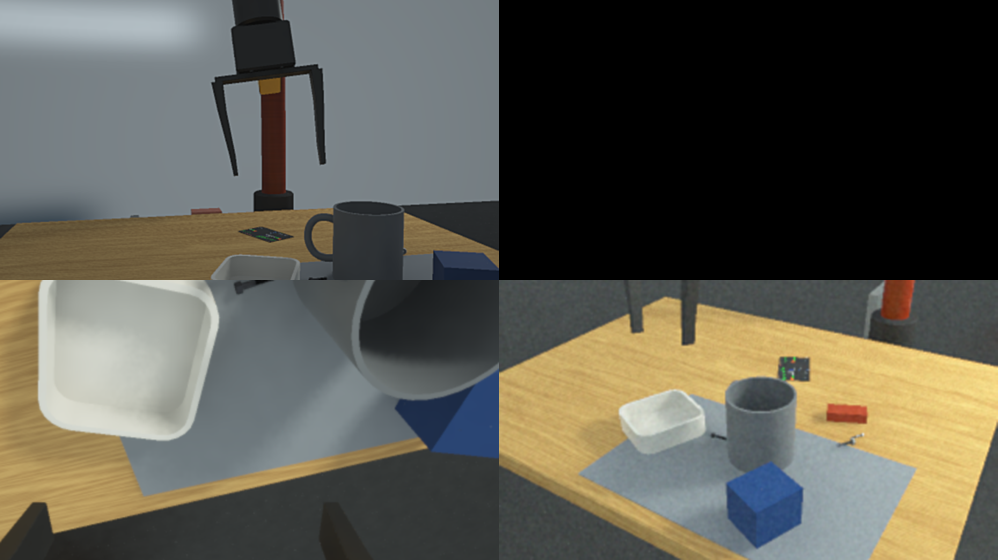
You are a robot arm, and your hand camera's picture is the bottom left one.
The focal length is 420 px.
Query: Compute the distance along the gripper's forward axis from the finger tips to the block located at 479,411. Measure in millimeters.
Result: Approx. 118 millimeters.
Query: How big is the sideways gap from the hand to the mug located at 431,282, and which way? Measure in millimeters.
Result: Probably 132 millimeters right.
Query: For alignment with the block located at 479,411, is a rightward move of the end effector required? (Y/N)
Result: Y.
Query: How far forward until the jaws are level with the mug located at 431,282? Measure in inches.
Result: Roughly 5 inches ahead of the tips.
